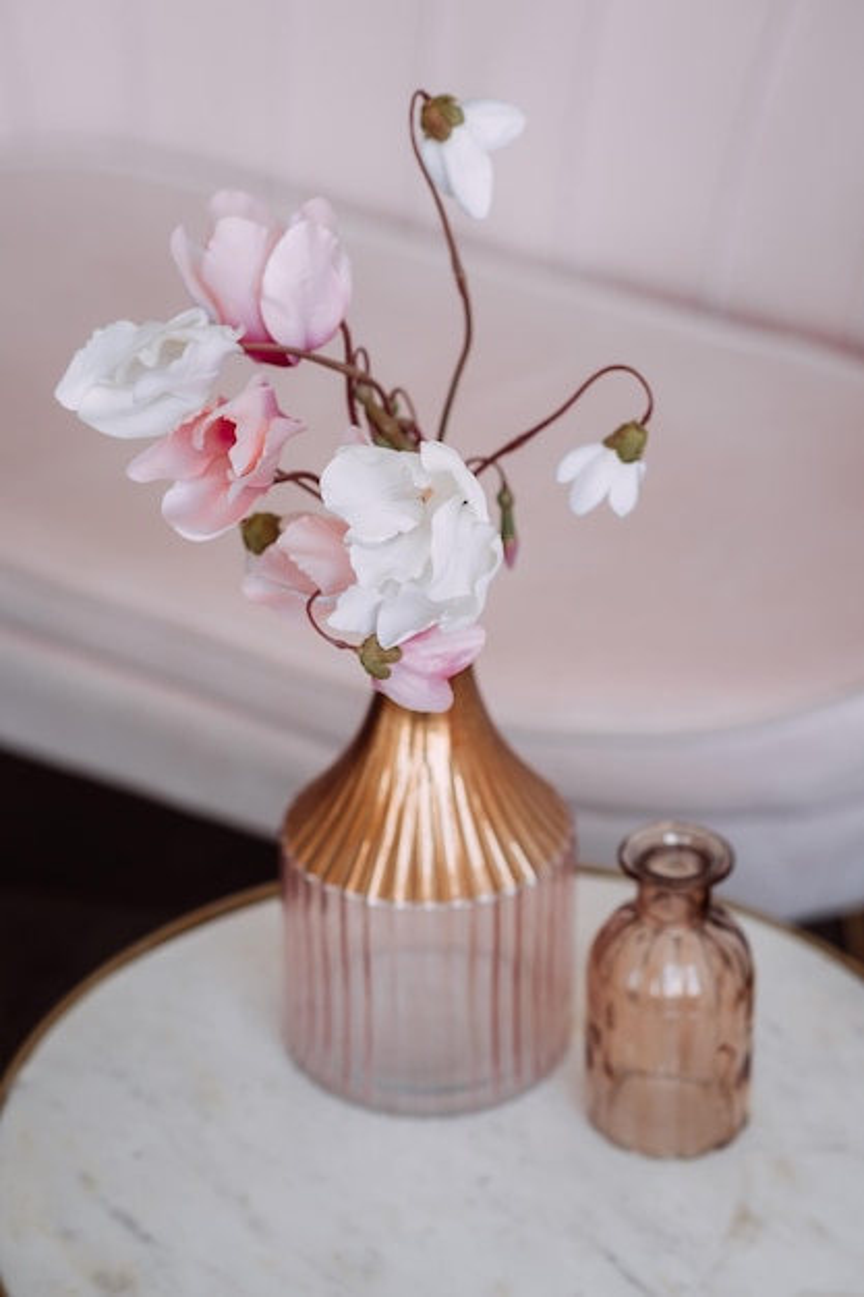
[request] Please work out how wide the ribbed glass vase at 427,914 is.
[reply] 0.12 m
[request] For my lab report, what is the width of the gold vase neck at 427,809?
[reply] 0.11 m
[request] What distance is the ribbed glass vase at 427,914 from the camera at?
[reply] 1.32 m
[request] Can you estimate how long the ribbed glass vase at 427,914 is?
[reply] 0.18 m
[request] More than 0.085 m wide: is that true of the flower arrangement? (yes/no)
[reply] Yes
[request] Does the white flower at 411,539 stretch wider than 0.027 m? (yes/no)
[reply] Yes
